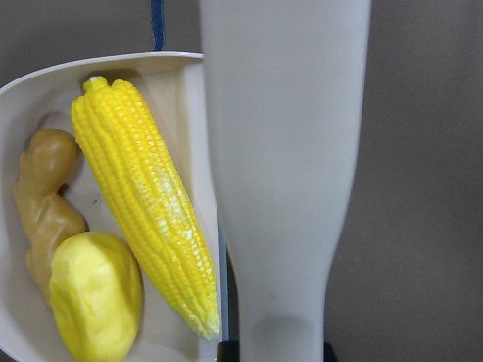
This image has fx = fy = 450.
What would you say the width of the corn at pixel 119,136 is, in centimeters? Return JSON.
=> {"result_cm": 4.6}
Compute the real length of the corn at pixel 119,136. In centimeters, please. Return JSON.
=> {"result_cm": 18.5}
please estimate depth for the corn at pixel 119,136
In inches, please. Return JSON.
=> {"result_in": 11.1}
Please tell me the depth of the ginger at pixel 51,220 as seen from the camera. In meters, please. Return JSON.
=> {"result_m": 0.311}
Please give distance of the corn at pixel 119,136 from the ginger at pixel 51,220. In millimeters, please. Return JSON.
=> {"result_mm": 85}
